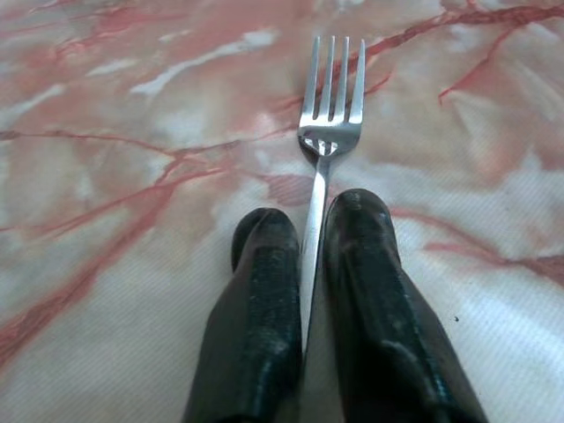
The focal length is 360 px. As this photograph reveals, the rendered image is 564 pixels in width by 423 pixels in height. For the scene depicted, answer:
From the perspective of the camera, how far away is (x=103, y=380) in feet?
0.32

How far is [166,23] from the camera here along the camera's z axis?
202 mm

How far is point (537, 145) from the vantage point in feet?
0.44

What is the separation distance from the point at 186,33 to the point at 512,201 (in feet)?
0.59

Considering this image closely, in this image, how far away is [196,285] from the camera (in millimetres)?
111

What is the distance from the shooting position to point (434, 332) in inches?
2.50

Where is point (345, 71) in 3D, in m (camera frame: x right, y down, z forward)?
(0.026, -0.064, 0.158)

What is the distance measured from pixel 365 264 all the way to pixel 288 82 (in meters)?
0.12

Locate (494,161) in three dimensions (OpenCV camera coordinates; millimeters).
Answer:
(77, -19, 130)

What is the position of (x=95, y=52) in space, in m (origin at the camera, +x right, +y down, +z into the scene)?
(-0.105, -0.089, 0.192)

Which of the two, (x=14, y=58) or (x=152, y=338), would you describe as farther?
(x=14, y=58)

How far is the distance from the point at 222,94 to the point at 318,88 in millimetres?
44

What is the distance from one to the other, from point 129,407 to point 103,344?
0.02 m

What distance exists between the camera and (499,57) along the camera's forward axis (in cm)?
16.5

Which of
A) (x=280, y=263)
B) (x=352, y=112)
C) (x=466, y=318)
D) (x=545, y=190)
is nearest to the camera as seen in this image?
(x=280, y=263)

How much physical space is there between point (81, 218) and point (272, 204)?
0.234 ft

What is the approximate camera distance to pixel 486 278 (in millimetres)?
106

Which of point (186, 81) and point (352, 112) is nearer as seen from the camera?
point (352, 112)

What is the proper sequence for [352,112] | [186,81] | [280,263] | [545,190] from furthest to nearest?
[186,81] → [352,112] → [545,190] → [280,263]

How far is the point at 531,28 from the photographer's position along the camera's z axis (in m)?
0.18

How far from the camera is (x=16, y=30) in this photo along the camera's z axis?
0.21 metres

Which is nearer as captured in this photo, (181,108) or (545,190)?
(545,190)

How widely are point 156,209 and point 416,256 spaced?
3.60 inches
